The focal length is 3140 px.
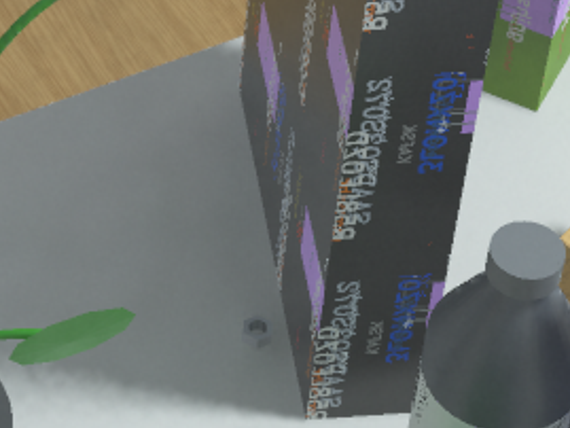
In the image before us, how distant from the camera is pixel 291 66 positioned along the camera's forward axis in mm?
1394

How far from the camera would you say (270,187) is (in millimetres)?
1473

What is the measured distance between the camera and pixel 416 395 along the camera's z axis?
131.4cm

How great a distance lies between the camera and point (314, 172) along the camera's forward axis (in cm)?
135.3

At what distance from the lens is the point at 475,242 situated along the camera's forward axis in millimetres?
1496

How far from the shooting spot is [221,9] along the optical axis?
96.77 inches
